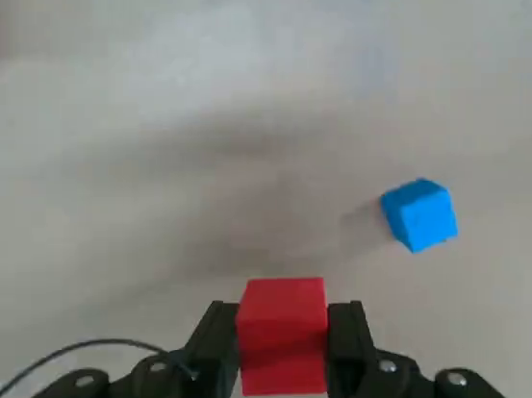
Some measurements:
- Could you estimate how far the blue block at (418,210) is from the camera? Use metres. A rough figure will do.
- 0.24 m.
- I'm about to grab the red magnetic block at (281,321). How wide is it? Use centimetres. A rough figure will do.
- 3 cm.
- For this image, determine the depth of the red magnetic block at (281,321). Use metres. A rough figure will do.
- 0.12 m.
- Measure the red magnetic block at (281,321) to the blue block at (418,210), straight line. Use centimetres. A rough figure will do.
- 15 cm.
